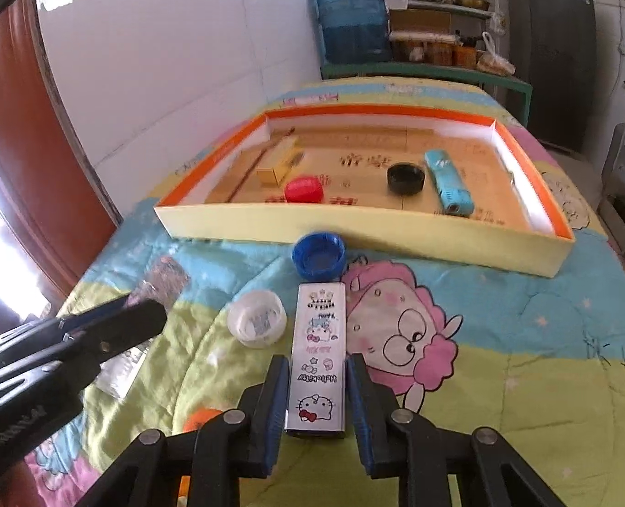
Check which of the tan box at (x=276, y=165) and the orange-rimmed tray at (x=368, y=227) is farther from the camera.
The tan box
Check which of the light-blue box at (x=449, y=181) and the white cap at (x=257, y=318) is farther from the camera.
The light-blue box
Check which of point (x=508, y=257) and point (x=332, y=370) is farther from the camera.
Point (x=508, y=257)
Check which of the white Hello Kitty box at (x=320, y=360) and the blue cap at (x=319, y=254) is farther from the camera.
The blue cap
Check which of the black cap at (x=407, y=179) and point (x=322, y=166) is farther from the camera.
Point (x=322, y=166)
